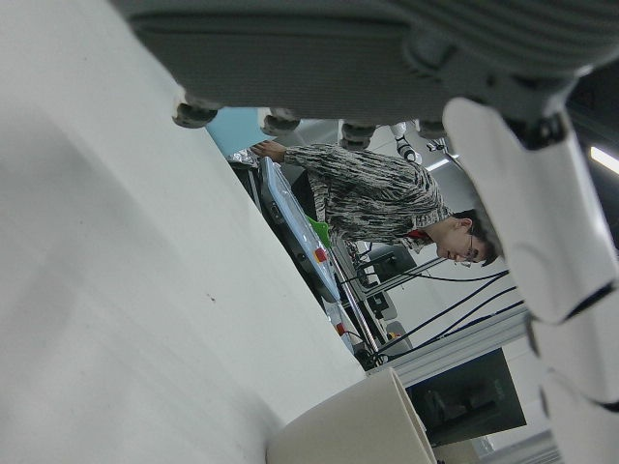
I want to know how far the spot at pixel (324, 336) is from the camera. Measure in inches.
Approximately 27.9 inches.
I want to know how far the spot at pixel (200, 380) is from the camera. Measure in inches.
Approximately 11.1 inches.
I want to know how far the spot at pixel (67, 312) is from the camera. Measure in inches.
Approximately 7.8 inches.
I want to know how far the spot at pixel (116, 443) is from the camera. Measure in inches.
Approximately 7.5 inches.
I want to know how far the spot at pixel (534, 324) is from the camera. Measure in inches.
Approximately 3.5 inches.
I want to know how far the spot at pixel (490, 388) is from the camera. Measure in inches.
Approximately 54.4 inches.
